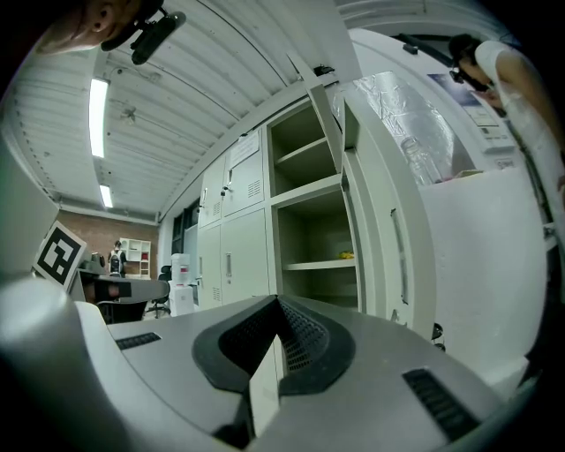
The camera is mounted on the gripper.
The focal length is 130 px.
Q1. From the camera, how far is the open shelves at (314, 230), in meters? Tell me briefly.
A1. The open shelves at (314, 230) sits 0.782 m from the camera.

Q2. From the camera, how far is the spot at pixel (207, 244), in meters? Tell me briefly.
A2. The spot at pixel (207, 244) sits 0.700 m from the camera.

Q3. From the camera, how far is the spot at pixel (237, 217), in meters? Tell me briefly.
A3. The spot at pixel (237, 217) sits 0.577 m from the camera.

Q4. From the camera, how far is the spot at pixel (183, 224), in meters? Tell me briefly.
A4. The spot at pixel (183, 224) sits 3.056 m from the camera.

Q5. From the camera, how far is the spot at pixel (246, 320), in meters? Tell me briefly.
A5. The spot at pixel (246, 320) sits 0.067 m from the camera.

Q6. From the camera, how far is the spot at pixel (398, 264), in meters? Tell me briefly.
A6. The spot at pixel (398, 264) sits 0.112 m from the camera.

